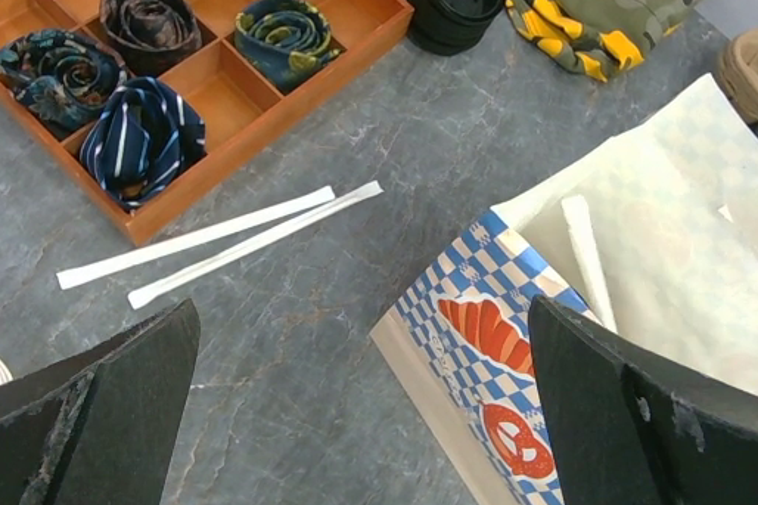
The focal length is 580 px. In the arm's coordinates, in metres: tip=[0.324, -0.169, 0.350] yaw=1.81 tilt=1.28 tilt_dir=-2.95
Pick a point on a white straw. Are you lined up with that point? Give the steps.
White straw: at (80, 275)
Spot straight below the gripper: (300, 428)
Gap right in the picture ≈ -0.184 m
Gap up in the picture ≈ 0.115 m
Picture right, in the arm's axes = (cos(yaw), sin(yaw)) = (cos(1.81), sin(1.81)) = (-0.237, 0.972)
Picture up, in the arm's axes = (-sin(yaw), cos(yaw)) = (-0.972, -0.237)
Move = gap right · picture right + gap up · picture up = -0.184 · (-0.237, 0.972) + 0.115 · (-0.972, -0.237) = (-0.068, -0.206) m
New position = tip + move = (0.324, -0.169) + (-0.068, -0.206) = (0.256, -0.375) m
Distance to move = √((-0.068)² + (-0.206)²) = 0.217 m
Lined up (within 0.02 m)? 0.217 ≥ 0.02, so no
